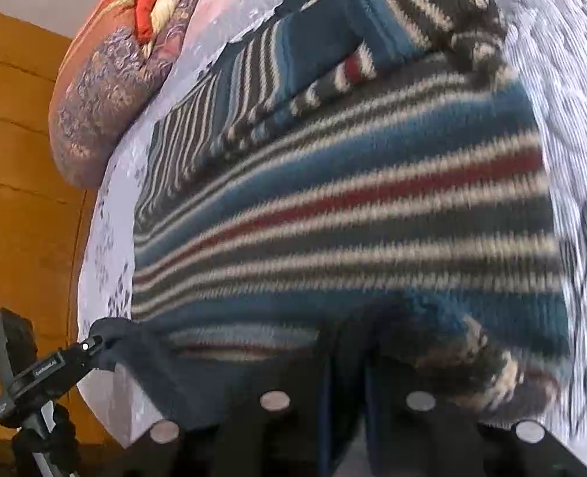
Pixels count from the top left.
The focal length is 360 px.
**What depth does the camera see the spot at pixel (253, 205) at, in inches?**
approx. 11.7 inches

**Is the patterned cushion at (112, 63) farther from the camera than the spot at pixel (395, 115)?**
yes

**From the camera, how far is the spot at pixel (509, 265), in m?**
approx. 0.134 meters

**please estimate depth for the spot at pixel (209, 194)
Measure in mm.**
approx. 369 millimeters

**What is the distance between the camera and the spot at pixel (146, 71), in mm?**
approx. 650 millimeters

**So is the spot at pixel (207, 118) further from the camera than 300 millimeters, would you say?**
yes

